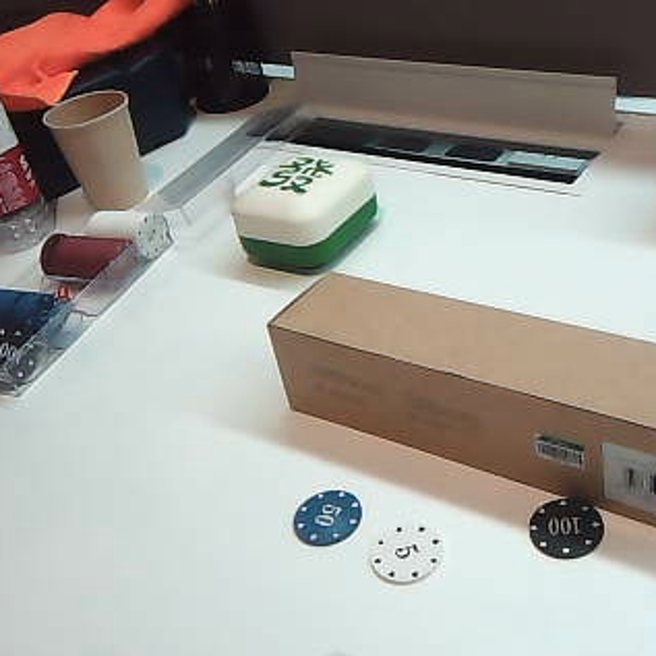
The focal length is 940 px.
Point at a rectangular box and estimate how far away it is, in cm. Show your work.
Position in the image: (526, 402)
Opposite edges: (507, 478), (543, 319)
Size in the image = √((543 − 507)² + (478 − 319)²) = 163 px
Actual size ≈ 9.1 cm
Depth = focal length × actual size / size in the image = 940 × 9.1 / 163 = 52.5 cm
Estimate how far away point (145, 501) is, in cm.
55.6
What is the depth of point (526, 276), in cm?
68.5
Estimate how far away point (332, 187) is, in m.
0.724
